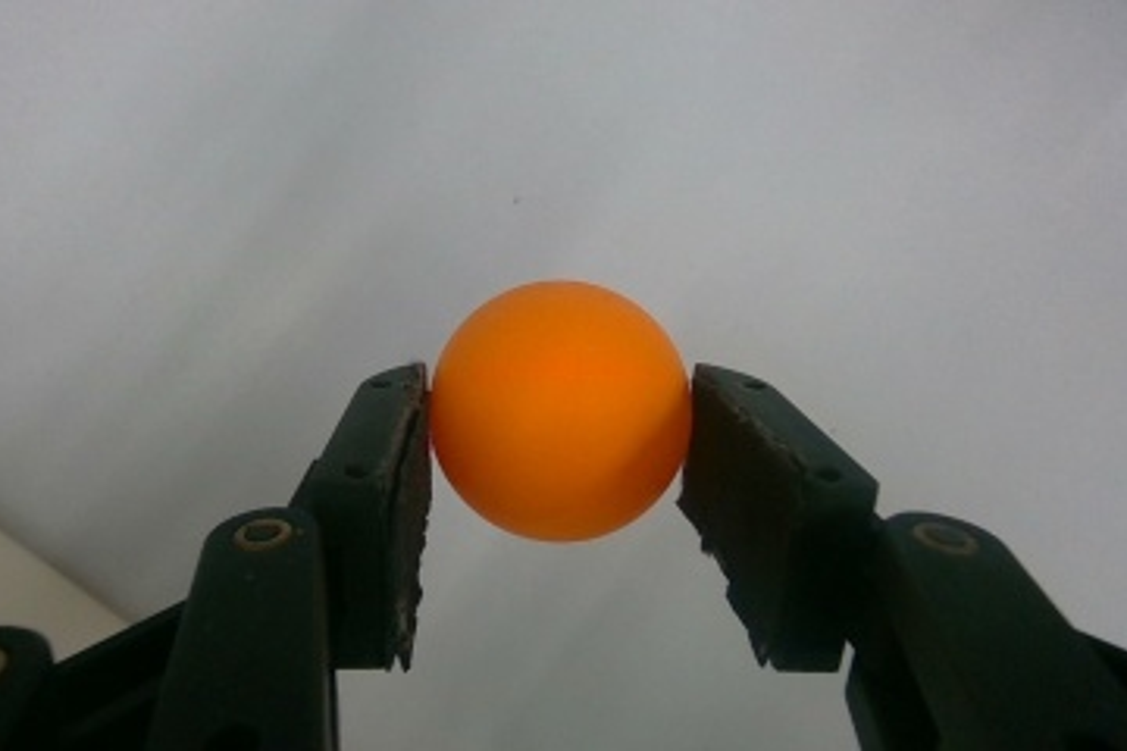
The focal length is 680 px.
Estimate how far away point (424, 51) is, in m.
0.227
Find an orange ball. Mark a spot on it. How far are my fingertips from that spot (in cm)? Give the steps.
Where the fingertips would meet: at (559, 421), depth: about 11.4 cm
Orange ball: at (558, 414), depth: about 8.1 cm
Forward = object depth - fingertip depth = 8.1 - 11.4 = -3.3 cm
Right of the fingertips: about -0.3 cm
Down from the fingertips: about -0.3 cm
Straight-line distance = sqrt(forward^2 + right^2 + down^2) = sqrt((-3.3)^2 + (-0.3)^2 + (-0.3)^2) = 3.3 cm
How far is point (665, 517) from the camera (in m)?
0.221
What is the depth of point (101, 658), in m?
0.061
